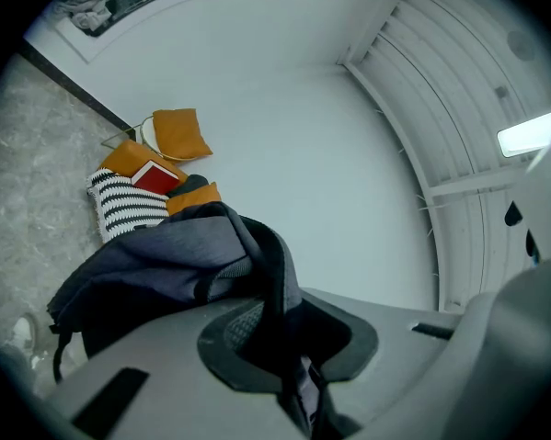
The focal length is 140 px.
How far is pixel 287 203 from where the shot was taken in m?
1.149

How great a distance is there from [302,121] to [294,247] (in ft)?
3.934

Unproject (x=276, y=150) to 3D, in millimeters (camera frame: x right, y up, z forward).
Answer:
(5, 619, 1151)

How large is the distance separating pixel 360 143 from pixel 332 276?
1.379 metres

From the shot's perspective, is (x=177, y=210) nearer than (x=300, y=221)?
Yes

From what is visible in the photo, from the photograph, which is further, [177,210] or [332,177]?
[332,177]

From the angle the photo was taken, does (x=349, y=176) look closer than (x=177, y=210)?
No

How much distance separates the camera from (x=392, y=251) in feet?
3.969

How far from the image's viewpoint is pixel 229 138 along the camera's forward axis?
1.120 m

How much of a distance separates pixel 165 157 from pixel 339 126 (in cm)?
159.8

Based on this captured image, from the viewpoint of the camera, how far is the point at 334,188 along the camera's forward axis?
1178 mm

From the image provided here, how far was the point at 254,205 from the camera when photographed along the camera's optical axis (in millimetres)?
1131

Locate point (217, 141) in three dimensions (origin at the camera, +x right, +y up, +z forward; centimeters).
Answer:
(-52.7, 71.3, 111.1)

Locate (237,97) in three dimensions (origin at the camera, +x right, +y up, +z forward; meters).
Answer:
(-0.395, 1.245, 1.123)

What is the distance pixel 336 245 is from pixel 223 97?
184.2 centimetres

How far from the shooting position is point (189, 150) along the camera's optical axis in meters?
0.917

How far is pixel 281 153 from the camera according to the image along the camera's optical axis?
115.4 cm

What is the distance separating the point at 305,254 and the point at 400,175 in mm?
1458

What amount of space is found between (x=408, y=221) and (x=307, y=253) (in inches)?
51.87

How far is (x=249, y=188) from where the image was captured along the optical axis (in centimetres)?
113.1

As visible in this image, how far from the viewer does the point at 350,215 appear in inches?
46.59
